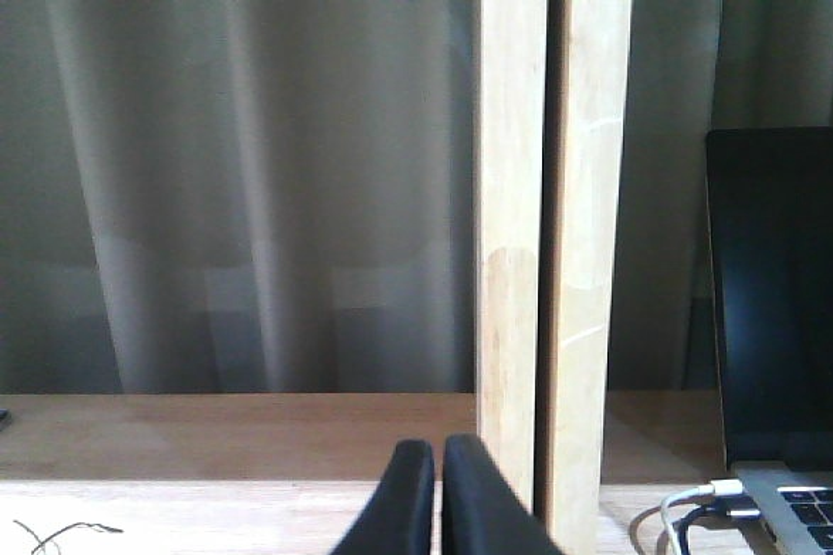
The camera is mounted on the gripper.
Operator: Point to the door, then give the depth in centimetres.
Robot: The camera can't see the door from here.
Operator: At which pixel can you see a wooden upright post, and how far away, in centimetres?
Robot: 583,273, 24.6 centimetres
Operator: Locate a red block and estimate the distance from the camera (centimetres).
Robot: I can't answer that: there isn't a red block in the photo.
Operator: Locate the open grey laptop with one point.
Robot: 816,356
